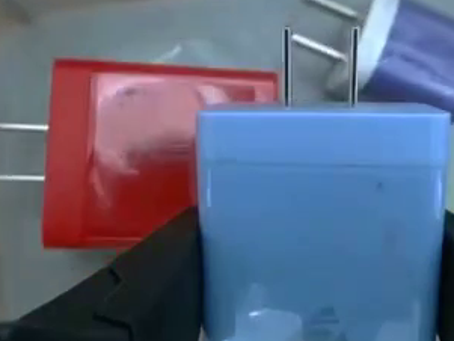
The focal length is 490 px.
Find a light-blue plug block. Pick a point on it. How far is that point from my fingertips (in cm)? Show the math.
Where the fingertips would meet: at (310, 225), depth ≈ 10.9 cm
Light-blue plug block: at (323, 177), depth ≈ 8.2 cm
Forward = object depth - fingertip depth = 8.2 - 10.9 = -2.7 cm
Right of the fingertips ≈ 0.0 cm
Down from the fingertips ≈ -1.3 cm
Straight-line distance = sqrt(forward^2 + right^2 + down^2) = sqrt((-2.7)^2 + 0.0^2 + (-1.3)^2) = 3.0 cm
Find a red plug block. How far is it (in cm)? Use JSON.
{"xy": [125, 104], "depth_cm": 11.8}
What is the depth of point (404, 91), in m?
0.14
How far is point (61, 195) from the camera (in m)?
0.12
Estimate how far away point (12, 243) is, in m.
0.14
